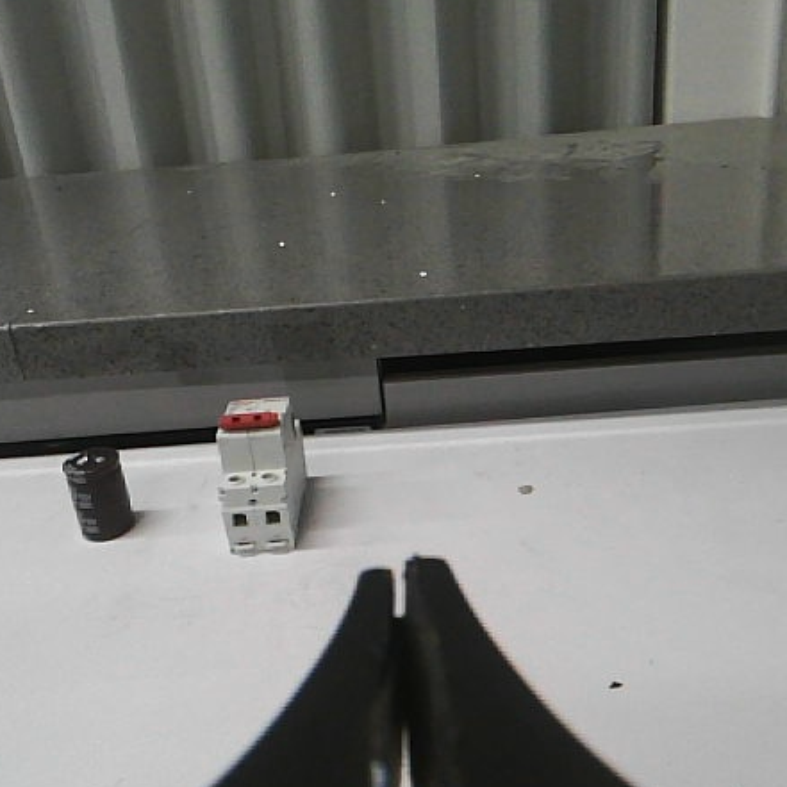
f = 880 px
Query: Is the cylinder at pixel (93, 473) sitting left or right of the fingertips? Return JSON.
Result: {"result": "left"}
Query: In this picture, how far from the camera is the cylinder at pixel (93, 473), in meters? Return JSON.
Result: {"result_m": 0.483}
